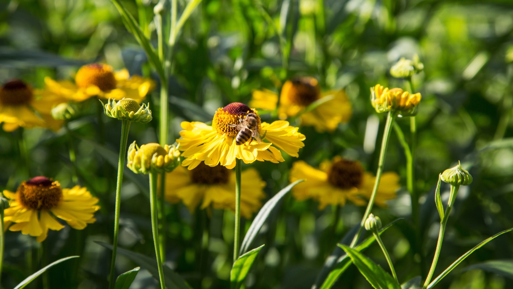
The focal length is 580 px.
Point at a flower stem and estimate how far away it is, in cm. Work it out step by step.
Location: (378, 173)
Opposite edges: (353, 247), (393, 112)
Apparent span = sqrt((393 - 353)^2 + (247 - 112)^2) = 141 px
True span: about 5.1 cm
Depth = focal length * true span / apparent span = 580 * 5.1 / 141 = 21.0 cm
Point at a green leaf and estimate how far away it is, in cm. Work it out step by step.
Location: (264, 217)
Opposite edges: (238, 251), (298, 179)
Apparent span = sqrt((298 - 238)^2 + (251 - 179)^2) = 94 px
True span: about 3.5 cm
Depth = focal length * true span / apparent span = 580 * 3.5 / 94 = 21.6 cm
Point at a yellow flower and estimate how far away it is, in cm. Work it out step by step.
Location: (225, 144)
Opposite edges: (176, 141), (304, 138)
Apparent span = sqrt((304 - 176)^2 + (141 - 138)^2) = 128 px
True span: about 4.9 cm
Depth = focal length * true span / apparent span = 580 * 4.9 / 128 = 22.2 cm
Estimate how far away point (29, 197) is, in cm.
23.7
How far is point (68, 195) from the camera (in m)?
0.247
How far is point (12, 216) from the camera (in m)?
0.232
